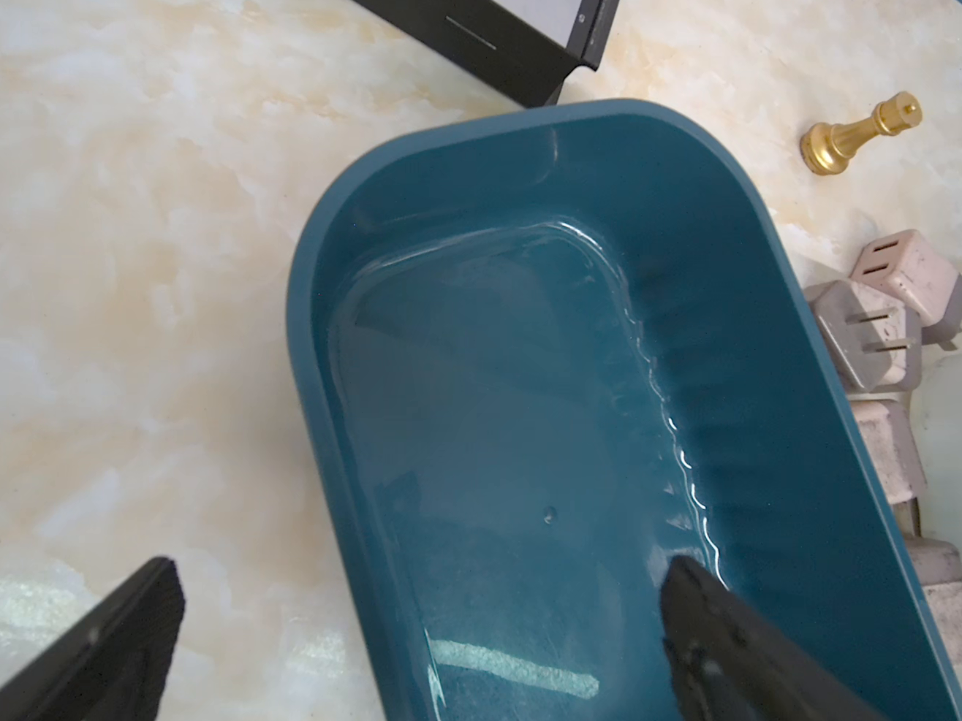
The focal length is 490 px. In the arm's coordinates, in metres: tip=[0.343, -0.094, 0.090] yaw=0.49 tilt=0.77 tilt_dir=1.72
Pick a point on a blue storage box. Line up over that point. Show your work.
Blue storage box: at (569, 384)
Where the gripper would land: (356, 526)
Offset right in the image ~ 0.084 m
Offset up in the image ~ 0.046 m
Image right, in the arm's axes = (cos(yaw), sin(yaw)) = (cos(0.49), sin(0.49)) = (0.882, 0.471)
Image up, in the arm's axes = (-sin(yaw), cos(yaw)) = (-0.471, 0.882)
Move = offset right * image right + offset up * image up = 0.084 * (0.882, 0.471) + 0.046 * (-0.471, 0.882) = (0.052, 0.080) m
Goal = tip + move = (0.343, -0.094) + (0.052, 0.080) = (0.395, -0.014) m
Distance to move = sqrt(0.052**2 + 0.080**2) = 0.095 m
Lined up before the move (within 0.02 m)? 0.095 >= 0.02, so no
